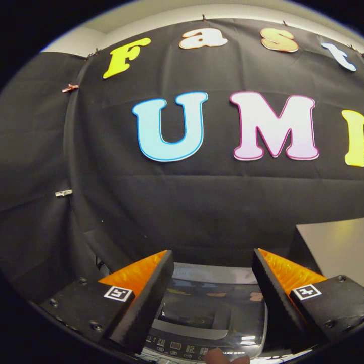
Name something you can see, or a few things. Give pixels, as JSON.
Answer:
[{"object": "washing machine", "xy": [209, 313]}]

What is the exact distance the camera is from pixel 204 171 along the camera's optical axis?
0.263 meters

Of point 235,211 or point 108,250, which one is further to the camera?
point 108,250

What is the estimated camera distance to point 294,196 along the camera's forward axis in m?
0.227

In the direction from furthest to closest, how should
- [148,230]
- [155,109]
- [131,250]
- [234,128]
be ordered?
[131,250]
[148,230]
[155,109]
[234,128]

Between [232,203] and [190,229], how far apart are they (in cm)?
10.5

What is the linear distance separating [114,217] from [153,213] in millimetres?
102

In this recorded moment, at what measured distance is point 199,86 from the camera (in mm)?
234

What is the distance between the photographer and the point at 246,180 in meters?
0.246

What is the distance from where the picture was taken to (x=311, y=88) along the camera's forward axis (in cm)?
17.3

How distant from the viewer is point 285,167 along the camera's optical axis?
22.3cm

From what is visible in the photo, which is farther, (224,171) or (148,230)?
(148,230)

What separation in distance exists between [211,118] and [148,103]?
0.394 feet

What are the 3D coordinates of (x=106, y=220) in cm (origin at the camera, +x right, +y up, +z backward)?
(-17.8, -9.8, -34.9)

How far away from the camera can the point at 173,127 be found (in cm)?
26.2

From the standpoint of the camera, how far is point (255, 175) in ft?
0.789

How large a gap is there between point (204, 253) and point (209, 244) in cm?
3.8

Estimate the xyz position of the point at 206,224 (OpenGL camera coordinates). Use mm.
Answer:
(45, -90, -296)
